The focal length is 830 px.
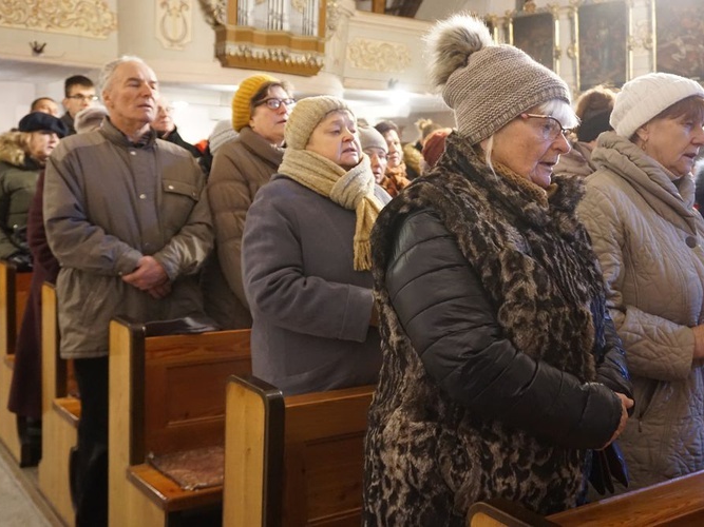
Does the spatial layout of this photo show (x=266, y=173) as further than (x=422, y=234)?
Yes

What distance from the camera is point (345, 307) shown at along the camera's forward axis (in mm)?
1984

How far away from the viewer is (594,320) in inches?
56.7

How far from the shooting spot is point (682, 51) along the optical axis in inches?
367

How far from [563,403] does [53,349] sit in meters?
2.40

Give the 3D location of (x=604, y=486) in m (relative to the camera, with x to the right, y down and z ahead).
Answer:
(0.47, 0.42, 1.56)

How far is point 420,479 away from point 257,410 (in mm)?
541

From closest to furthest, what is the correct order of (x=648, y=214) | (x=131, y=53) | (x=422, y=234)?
(x=422, y=234) < (x=648, y=214) < (x=131, y=53)

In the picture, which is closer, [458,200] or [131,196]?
[458,200]

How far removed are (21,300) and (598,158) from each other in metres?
3.04

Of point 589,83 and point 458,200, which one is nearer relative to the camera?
point 458,200

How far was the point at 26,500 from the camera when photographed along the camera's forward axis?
133 inches

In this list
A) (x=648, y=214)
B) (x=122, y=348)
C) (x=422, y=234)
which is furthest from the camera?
(x=122, y=348)

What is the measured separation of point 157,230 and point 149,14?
6724mm

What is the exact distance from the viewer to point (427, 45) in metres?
1.59

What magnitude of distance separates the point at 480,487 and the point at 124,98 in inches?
77.0

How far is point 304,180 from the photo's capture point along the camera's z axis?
2118 millimetres

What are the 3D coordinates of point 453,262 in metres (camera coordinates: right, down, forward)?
(0.16, 0.00, 1.29)

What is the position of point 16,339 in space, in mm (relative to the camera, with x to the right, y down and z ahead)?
(-1577, 359, 3927)

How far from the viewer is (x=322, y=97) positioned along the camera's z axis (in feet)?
7.49

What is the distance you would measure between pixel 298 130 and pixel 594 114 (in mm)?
1089

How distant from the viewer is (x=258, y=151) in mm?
2756

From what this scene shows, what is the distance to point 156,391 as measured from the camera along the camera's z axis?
2.50 meters
